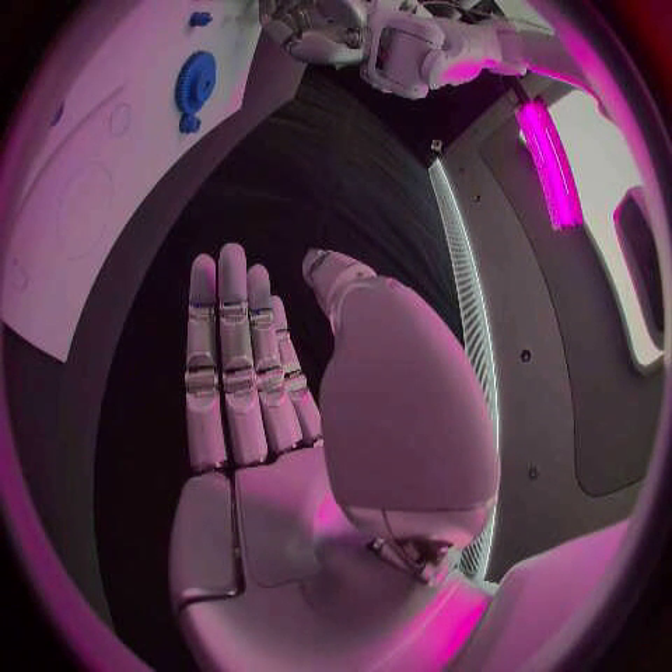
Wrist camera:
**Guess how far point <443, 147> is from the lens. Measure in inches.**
approximately 72.4 in

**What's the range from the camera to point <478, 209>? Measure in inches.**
approximately 50.0 in

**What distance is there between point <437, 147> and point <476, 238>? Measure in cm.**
approximately 156.3 cm

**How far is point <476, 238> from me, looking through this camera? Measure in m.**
approximately 1.250 m

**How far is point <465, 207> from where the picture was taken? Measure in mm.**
approximately 1408 mm

